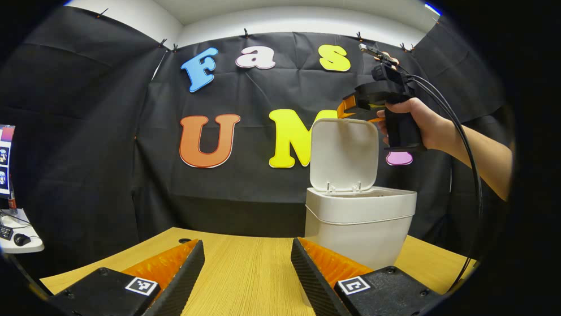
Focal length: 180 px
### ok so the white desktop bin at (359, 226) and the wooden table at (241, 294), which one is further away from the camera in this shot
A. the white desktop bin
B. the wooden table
B

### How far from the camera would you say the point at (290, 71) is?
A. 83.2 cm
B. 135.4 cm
A

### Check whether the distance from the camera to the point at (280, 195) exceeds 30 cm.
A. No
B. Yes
B

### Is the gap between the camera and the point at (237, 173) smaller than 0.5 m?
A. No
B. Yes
A

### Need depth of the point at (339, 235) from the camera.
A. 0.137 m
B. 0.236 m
B

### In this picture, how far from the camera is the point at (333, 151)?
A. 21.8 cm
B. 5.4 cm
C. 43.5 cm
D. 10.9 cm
C

